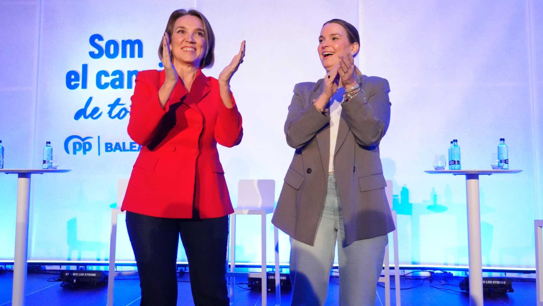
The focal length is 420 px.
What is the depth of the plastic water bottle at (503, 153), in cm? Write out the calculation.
Edges: (502, 138), (503, 169)
True size ≈ 29.0 cm
Size in the image = √((503 − 502)² + (169 − 138)²) = 31 px
Distance from the camera = focal length × true size / size in the image = 420 × 29.0 / 31 = 392.9 cm
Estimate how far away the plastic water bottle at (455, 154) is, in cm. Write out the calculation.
Edges: (454, 139), (455, 169)
True size ≈ 27.1 cm
Size in the image = √((455 − 454)² + (169 − 139)²) = 30 px
Distance from the camera = focal length × true size / size in the image = 420 × 27.1 / 30 = 379.4 cm
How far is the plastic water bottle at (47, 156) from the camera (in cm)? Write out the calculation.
Edges: (48, 141), (47, 169)
True size ≈ 26.6 cm
Size in the image = √((48 − 47)² + (169 − 141)²) = 28 px
Distance from the camera = focal length × true size / size in the image = 420 × 26.6 / 28 = 399.0 cm
